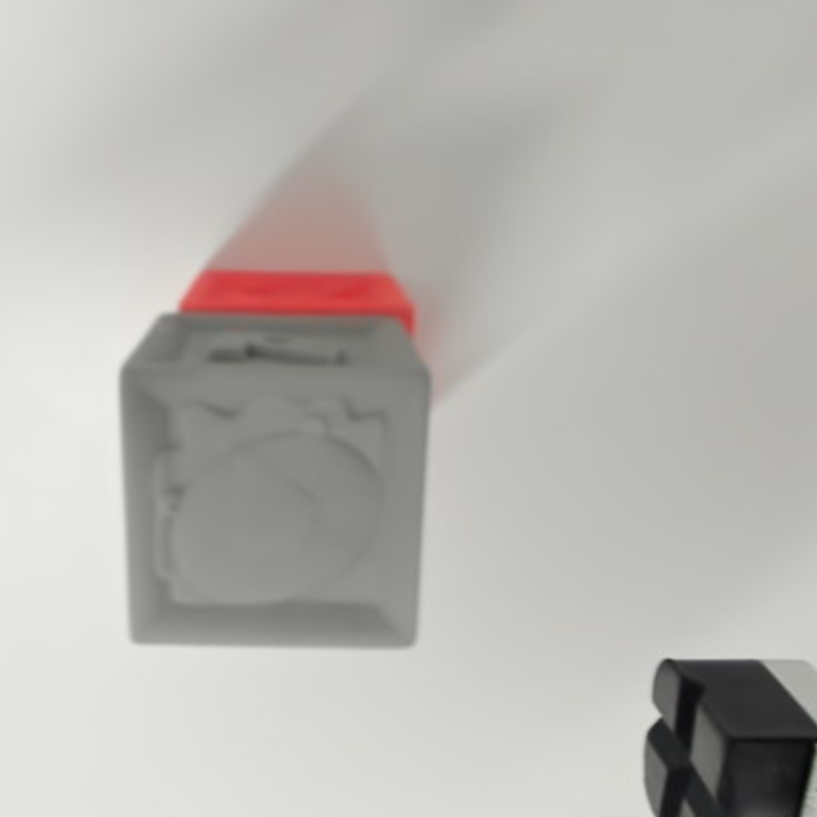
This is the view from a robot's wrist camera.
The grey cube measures 53 mm across.
